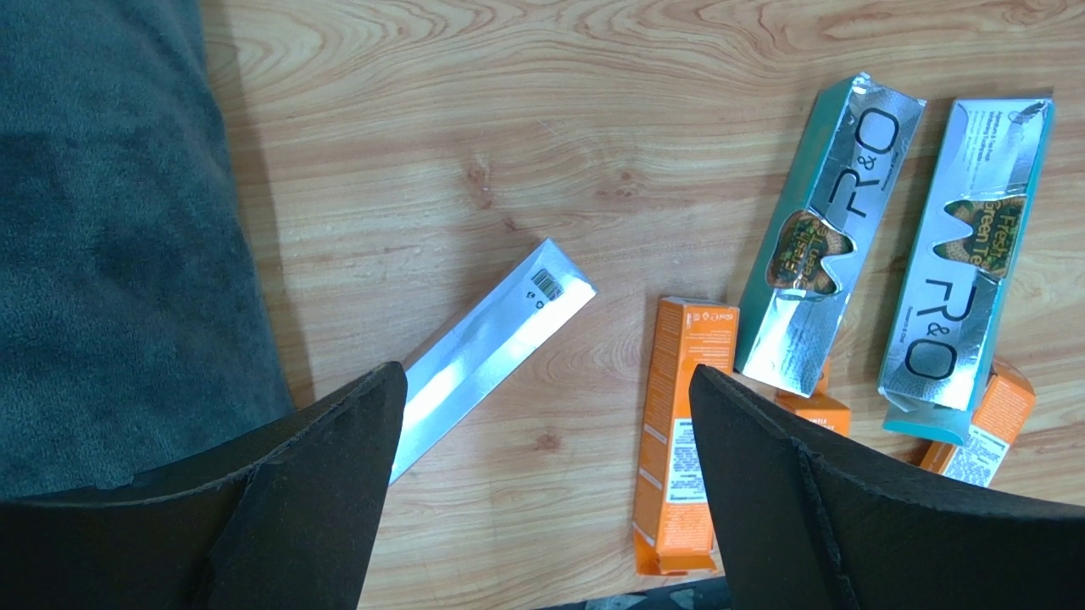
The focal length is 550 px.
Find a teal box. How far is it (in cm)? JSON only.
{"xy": [865, 117], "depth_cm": 31.4}
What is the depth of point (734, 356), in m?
0.338
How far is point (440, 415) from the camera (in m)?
0.289
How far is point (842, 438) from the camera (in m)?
0.093
